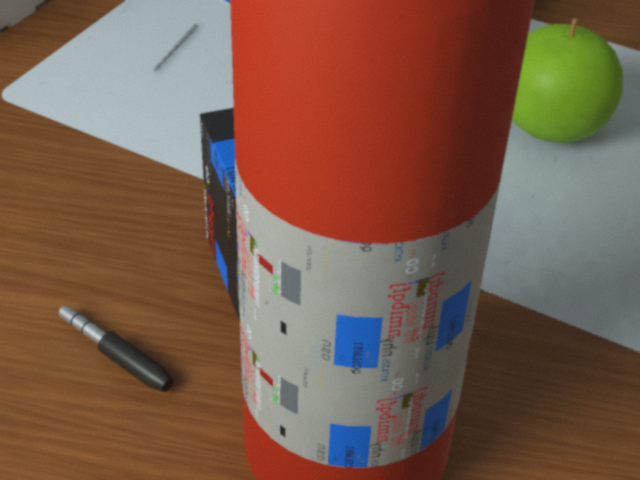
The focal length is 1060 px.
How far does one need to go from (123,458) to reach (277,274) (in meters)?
0.147

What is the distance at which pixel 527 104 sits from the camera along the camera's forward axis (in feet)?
1.906

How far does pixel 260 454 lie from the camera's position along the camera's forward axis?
1.388ft

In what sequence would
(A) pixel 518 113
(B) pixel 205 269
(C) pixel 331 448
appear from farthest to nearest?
1. (A) pixel 518 113
2. (B) pixel 205 269
3. (C) pixel 331 448

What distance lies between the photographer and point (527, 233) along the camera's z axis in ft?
1.821

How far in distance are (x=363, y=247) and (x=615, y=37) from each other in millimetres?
439

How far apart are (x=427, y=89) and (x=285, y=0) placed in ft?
0.145

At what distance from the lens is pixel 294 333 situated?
357mm

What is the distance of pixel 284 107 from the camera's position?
0.974 feet

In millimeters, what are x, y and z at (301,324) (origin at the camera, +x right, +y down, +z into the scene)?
(-6, 28, 352)

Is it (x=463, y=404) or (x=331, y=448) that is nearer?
(x=331, y=448)

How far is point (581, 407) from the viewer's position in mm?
472

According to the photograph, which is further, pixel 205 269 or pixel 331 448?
pixel 205 269

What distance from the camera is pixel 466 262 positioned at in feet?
1.127

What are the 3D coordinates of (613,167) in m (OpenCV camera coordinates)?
(0.165, -0.041, 0.597)

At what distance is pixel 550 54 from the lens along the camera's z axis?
1.879 feet

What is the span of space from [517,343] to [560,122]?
5.62 inches

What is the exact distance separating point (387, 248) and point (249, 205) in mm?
48

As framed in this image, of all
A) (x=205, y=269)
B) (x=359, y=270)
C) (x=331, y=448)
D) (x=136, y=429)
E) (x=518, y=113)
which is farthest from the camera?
(x=518, y=113)

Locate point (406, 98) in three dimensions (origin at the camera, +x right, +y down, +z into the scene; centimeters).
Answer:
(2.3, -3.8, 28.3)

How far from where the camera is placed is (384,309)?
1.113ft

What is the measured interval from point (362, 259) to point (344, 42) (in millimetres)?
76

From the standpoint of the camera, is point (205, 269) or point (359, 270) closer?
point (359, 270)
